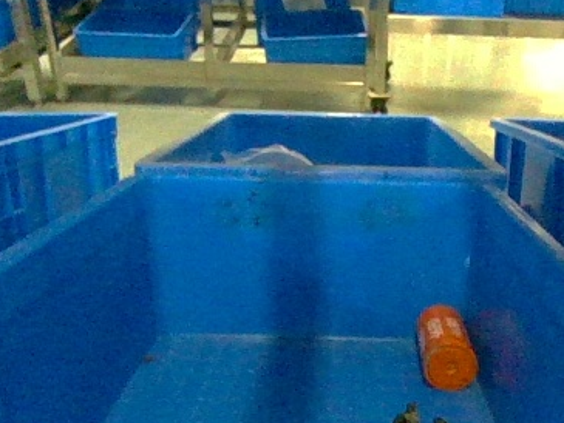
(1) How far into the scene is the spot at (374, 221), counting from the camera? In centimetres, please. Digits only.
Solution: 55.5
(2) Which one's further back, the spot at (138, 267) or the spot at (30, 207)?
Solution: spot at (30, 207)
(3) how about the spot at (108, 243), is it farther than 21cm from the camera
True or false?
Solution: True.
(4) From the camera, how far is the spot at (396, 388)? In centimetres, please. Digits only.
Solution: 50.6
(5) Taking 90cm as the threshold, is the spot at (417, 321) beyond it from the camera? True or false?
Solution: False.
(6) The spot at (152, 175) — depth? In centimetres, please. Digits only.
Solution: 57.0
